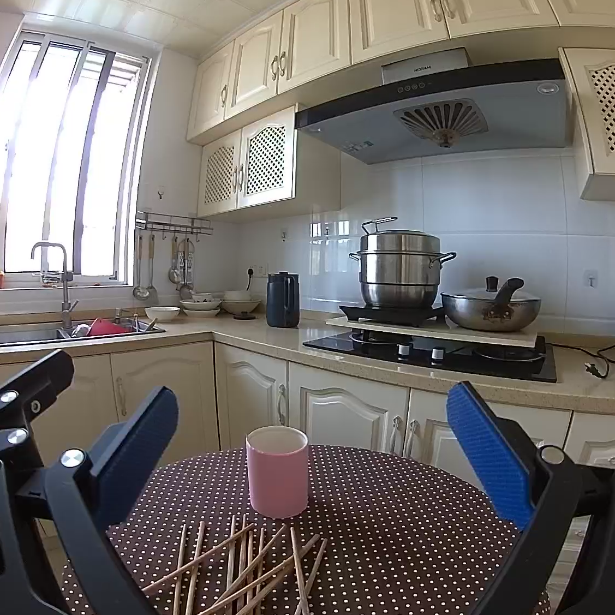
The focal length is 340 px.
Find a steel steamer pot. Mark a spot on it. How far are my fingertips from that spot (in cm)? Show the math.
Where the fingertips would meet: pixel (315, 383), depth ≈ 12.9 cm
Steel steamer pot: pixel (399, 262), depth ≈ 102.6 cm
Forward = object depth − fingertip depth = 102.6 − 12.9 = 89.7 cm
Right of the fingertips ≈ 27.1 cm
Down from the fingertips ≈ -12.3 cm
Straight-line distance = √(forward² + right² + down²) = √(89.7² + 27.1² + (-12.3)²) = 94.5 cm
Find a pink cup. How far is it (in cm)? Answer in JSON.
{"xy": [275, 487], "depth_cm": 37.7}
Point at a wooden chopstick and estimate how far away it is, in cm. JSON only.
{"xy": [299, 575], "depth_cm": 26.3}
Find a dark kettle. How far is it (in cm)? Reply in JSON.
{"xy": [281, 309], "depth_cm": 142.4}
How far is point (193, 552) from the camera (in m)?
0.293
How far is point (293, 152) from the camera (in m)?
1.355
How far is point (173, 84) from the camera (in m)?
1.598
